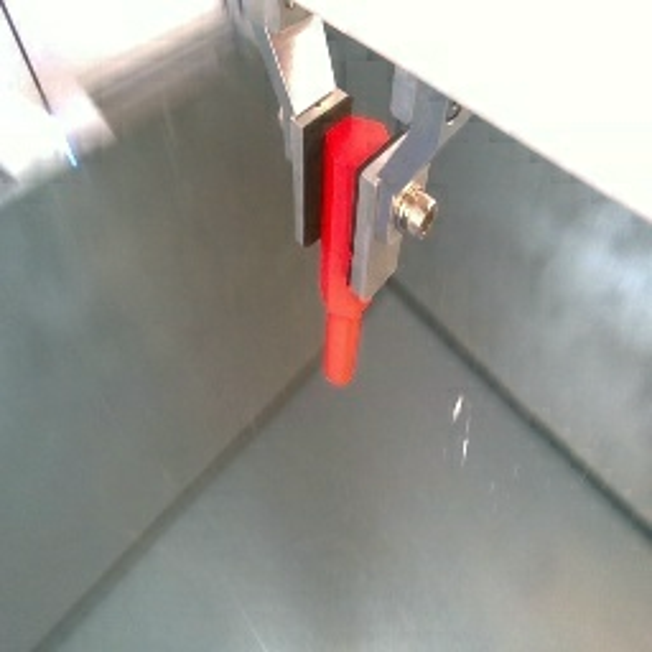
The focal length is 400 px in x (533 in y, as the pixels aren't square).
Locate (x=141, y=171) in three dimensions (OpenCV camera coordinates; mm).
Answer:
(-129, -86, 290)

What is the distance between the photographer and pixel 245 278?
1.109ft

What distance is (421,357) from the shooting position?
39.1 cm

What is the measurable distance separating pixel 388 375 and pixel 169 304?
0.20 meters

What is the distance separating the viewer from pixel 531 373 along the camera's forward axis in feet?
1.17

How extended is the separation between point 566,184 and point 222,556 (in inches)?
13.99

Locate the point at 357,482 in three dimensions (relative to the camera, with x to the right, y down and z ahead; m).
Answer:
(0.033, 0.097, 0.336)

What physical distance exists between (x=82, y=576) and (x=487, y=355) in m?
0.36

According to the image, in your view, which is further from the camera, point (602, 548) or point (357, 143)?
point (602, 548)

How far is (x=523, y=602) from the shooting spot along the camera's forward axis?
0.29 metres

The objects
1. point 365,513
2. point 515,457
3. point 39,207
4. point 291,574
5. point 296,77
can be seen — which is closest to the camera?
point 296,77

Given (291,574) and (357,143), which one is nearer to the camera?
(357,143)

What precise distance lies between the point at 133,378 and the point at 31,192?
11.3 centimetres

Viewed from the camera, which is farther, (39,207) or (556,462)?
(556,462)

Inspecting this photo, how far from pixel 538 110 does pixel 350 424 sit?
31.0 cm

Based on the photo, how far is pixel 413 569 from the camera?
305 mm

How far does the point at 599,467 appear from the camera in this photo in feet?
1.09

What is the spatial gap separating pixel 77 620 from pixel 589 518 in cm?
40.1

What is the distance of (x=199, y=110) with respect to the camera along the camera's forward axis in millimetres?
309

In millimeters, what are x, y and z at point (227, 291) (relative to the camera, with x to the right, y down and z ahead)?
(-75, -23, 330)

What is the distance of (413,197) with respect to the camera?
11.4 centimetres

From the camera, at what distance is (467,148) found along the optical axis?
363mm

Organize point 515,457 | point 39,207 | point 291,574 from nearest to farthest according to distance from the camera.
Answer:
point 39,207
point 291,574
point 515,457
